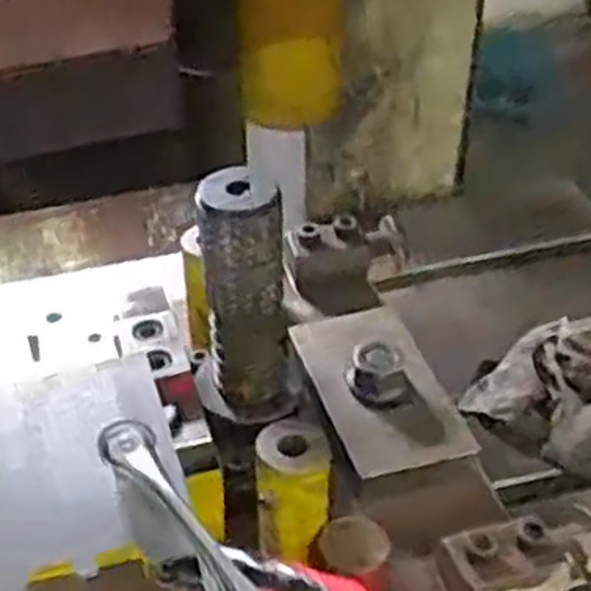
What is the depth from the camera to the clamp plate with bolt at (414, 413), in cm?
66.2
